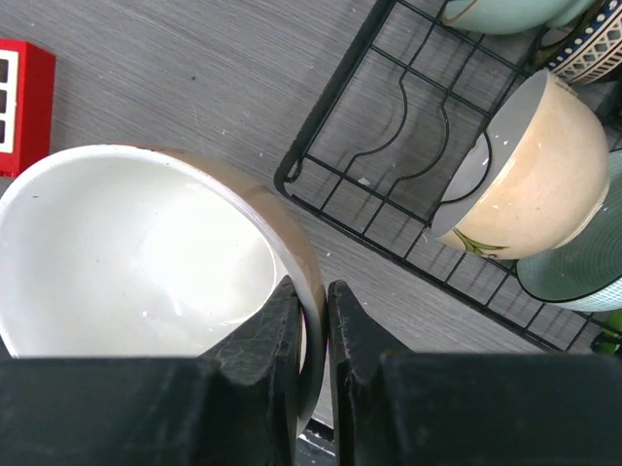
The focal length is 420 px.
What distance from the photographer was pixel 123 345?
0.17 m

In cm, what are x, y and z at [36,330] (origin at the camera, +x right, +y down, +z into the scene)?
(-9.8, 3.5, 15.1)

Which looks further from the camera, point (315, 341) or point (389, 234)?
point (389, 234)

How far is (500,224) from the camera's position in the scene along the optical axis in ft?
0.71

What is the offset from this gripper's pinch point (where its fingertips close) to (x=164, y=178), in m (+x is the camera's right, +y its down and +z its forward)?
(-0.052, -0.039, -0.002)

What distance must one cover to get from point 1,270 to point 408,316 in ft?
0.89

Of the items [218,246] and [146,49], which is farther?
[146,49]

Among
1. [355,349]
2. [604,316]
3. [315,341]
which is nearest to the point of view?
[355,349]

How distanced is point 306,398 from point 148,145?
283mm

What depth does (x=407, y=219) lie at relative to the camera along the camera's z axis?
0.33m

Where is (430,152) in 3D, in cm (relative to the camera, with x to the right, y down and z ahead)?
(9.2, -6.2, 32.3)

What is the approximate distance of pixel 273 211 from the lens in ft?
0.39

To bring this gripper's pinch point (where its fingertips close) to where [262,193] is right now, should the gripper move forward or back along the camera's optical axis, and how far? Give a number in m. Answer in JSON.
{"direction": "back", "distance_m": 0.027}

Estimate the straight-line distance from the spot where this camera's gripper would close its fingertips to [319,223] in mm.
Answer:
187

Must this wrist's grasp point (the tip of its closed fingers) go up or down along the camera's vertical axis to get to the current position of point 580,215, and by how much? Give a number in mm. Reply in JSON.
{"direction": "up", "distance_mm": 29}

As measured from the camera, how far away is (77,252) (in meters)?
0.16

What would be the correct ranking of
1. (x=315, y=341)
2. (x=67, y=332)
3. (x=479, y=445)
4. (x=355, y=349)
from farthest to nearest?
(x=67, y=332) > (x=315, y=341) > (x=355, y=349) > (x=479, y=445)

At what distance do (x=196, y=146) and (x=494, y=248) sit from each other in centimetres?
23.3

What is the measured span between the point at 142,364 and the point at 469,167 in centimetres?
30.8

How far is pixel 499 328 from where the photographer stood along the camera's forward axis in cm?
32.9

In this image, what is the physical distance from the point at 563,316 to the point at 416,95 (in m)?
0.21

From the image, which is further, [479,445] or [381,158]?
[381,158]

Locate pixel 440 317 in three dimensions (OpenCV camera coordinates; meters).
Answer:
(0.104, 0.068, 0.333)

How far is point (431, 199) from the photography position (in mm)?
326

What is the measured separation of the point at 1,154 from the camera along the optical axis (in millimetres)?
316

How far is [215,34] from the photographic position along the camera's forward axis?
1.081 ft

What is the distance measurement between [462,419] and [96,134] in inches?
14.70
